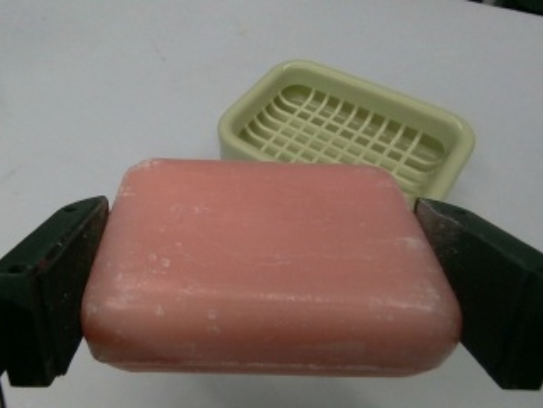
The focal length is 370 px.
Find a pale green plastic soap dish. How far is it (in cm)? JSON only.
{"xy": [314, 116], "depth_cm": 22.7}
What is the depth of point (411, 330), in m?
0.07
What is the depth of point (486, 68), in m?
0.26
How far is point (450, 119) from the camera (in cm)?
19.3
